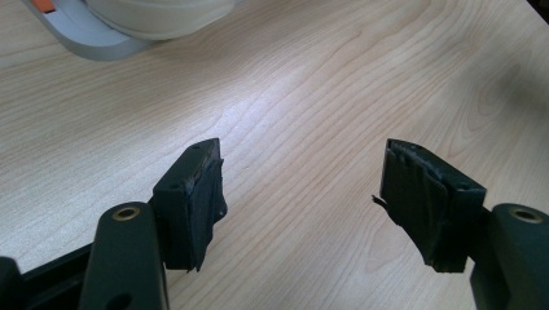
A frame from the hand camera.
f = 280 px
<question>Could you check which is nearer to the camera, the cream clog near (156, 14) or the spot at pixel (181, 178)? Tell me briefly.</question>
<answer>Pretty sure it's the spot at pixel (181, 178).</answer>
<question>Depth estimate for the spot at pixel (289, 275), please. Tell me briefly.</question>
<answer>I'd estimate 6.0 in.</answer>
<question>Which is closer to where the photo was taken from, the spot at pixel (310, 49) or the spot at pixel (354, 14)? Tell me briefly.</question>
<answer>Pretty sure it's the spot at pixel (310, 49).</answer>
<question>From where this photo was taken, how far away is the spot at pixel (92, 226)? Tell me briefly.</question>
<answer>It's 5.1 in away.</answer>
<question>the spot at pixel (249, 131) or the spot at pixel (115, 155) nearer to camera
Tell me briefly.</question>
<answer>The spot at pixel (115, 155) is nearer the lens.</answer>
